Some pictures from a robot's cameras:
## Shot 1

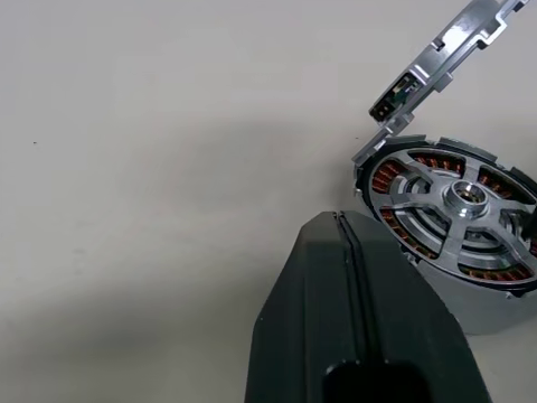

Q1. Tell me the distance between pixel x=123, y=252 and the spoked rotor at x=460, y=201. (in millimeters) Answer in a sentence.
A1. The 3D distance between pixel x=123, y=252 and the spoked rotor at x=460, y=201 comes to 128 millimeters.

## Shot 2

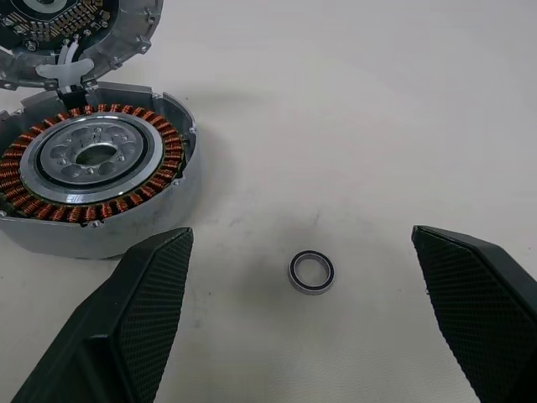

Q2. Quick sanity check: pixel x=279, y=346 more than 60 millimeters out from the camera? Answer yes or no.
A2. yes

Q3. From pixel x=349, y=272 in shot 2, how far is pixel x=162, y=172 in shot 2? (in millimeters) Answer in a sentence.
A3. The segment joining pixel x=349, y=272 in shot 2 and pixel x=162, y=172 in shot 2 has a length of 94 millimeters.

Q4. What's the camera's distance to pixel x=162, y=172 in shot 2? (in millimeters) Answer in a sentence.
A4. The estimated depth of pixel x=162, y=172 in shot 2 from the camera is 148 millimeters.

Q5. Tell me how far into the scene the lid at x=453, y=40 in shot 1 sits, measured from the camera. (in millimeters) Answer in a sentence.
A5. Looking through the camera, the lid at x=453, y=40 in shot 1 is about 133 millimeters away.

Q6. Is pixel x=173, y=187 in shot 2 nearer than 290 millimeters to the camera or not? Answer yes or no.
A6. yes

